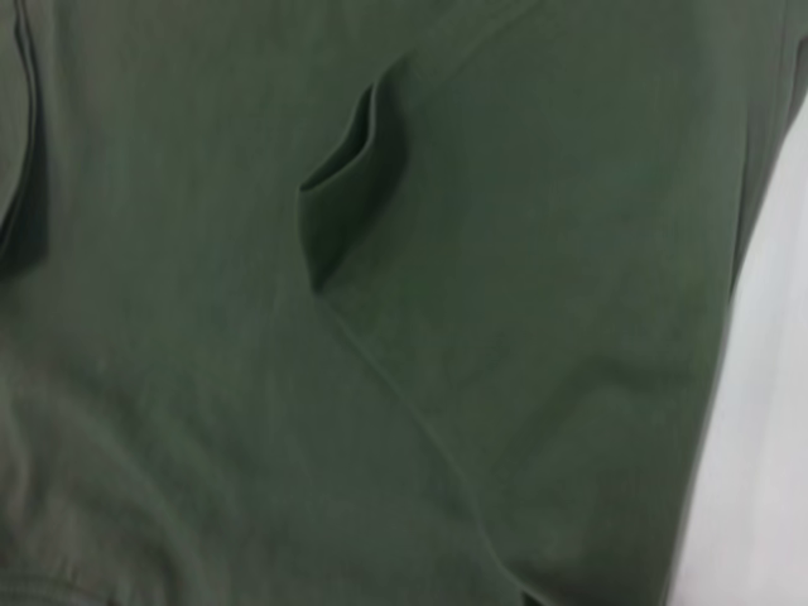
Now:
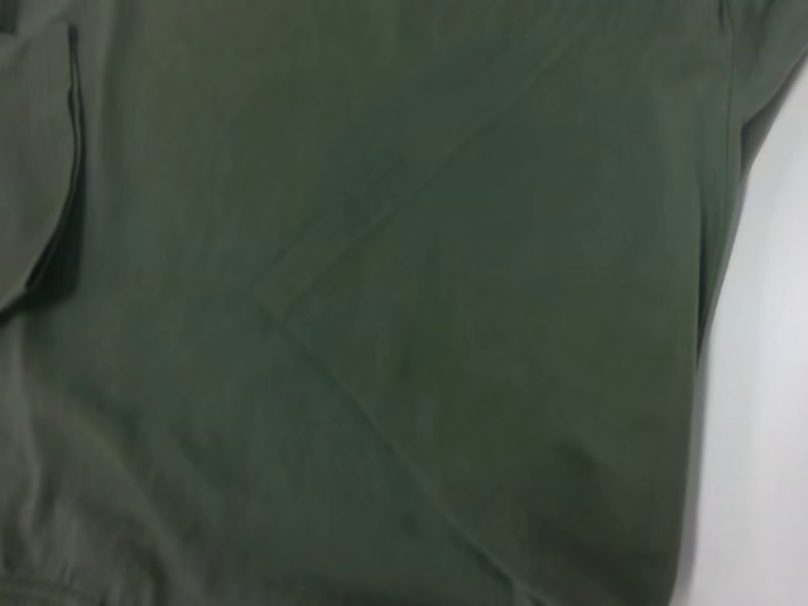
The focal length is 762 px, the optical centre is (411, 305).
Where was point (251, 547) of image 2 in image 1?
[274, 536]
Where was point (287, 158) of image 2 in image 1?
[280, 100]
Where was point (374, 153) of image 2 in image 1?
[382, 92]
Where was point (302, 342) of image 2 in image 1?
[314, 310]
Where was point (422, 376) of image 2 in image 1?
[454, 346]
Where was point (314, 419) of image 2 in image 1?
[335, 396]
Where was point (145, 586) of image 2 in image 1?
[158, 581]
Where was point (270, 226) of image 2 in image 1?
[267, 179]
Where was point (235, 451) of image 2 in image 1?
[247, 432]
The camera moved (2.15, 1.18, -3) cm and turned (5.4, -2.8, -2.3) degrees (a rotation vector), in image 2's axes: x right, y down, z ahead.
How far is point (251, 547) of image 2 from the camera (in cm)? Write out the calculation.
In image 1: (274, 536)
Lens distortion: small
Without the rotation = (274, 536) rotated by (-5.4, 2.8, 2.3) degrees = (297, 610)
Parallax in y = 610 − 547 = 63 px
Pixels from centre = 610 − 305 = 305 px
Depth = (focal length × move down − pixels from centre × move ahead) ÷ parallax = (762 × 1.18 − 305 × (-3)) ÷ 63 = (899.16 − (-915)) ÷ 63 = 1814.16 ÷ 63 = 28.8 cm
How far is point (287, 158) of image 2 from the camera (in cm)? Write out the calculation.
In image 1: (280, 100)
Lens distortion: small
Without the rotation = (280, 100) rotated by (-5.4, 2.8, 2.3) degrees = (327, 172)
Parallax in x = 327 − 287 = 40 px
Pixels from centre = 327 − 411 = -84 px
Depth = (focal length × move right − pixels from centre × move ahead) ÷ parallax = (762 × 2.15 − (-84) × (-3)) ÷ 40 = (1638.3 − 252) ÷ 40 = 1386.3 ÷ 40 = 34.7 cm
